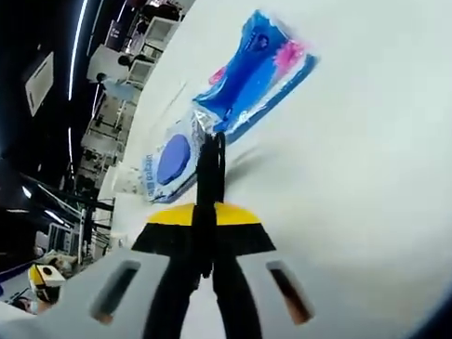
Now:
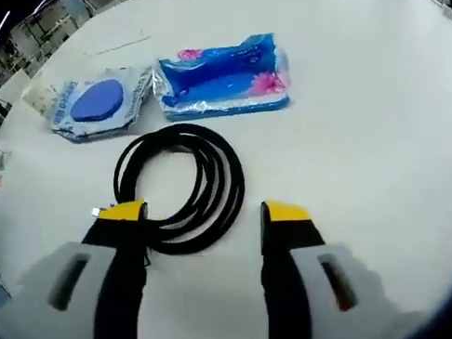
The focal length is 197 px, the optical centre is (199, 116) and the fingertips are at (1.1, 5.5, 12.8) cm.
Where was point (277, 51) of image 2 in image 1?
[273, 22]
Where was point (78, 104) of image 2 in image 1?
[160, 170]
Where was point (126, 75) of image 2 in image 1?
[183, 125]
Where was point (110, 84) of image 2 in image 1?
[176, 140]
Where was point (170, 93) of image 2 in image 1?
[218, 120]
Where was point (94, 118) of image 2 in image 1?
[175, 175]
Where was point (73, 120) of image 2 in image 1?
[161, 185]
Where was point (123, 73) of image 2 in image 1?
[180, 125]
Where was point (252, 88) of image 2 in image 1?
[277, 70]
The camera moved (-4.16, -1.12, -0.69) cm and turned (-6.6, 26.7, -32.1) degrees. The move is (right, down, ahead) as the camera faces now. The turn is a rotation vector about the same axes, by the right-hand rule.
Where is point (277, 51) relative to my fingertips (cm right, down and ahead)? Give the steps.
Match in image 1: (273, 22)
Lens distortion: too large to triangulate
Estimated depth ≈ 17.6 cm
Right of the camera ≈ 7.7 cm
Down from the camera ≈ -6.4 cm
From the fingertips = (right, down, depth) − fingertips = (7.7, -6.4, 17.6) − (1.1, 5.5, 12.8) = (6.6, -11.9, 4.8) cm
Would the fingertips close on that exact spot? no
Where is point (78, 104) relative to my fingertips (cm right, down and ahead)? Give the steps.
Match in image 1: (160, 170)
Lens distortion: too large to triangulate
Estimated depth ≈ 27.0 cm
Right of the camera ≈ -19.3 cm
Down from the camera ≈ -1.9 cm
From the fingertips = (right, down, depth) − fingertips = (-19.3, -1.9, 27.0) − (1.1, 5.5, 12.8) = (-20.4, -7.4, 14.2) cm
Would the fingertips close on that exact spot? no
